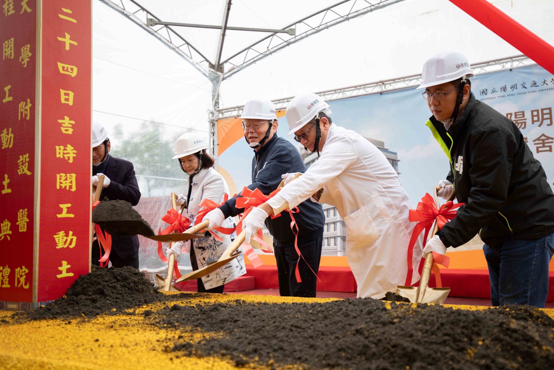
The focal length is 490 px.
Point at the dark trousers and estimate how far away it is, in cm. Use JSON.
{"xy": [303, 268], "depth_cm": 321.1}
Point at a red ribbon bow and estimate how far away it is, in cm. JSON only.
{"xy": [425, 224], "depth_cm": 268.5}
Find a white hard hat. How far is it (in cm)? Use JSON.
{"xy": [444, 69], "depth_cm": 240.8}
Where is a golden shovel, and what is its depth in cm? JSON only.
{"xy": [227, 252], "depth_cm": 242.7}
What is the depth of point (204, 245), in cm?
357.3
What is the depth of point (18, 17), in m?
2.462
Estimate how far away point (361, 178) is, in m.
2.750
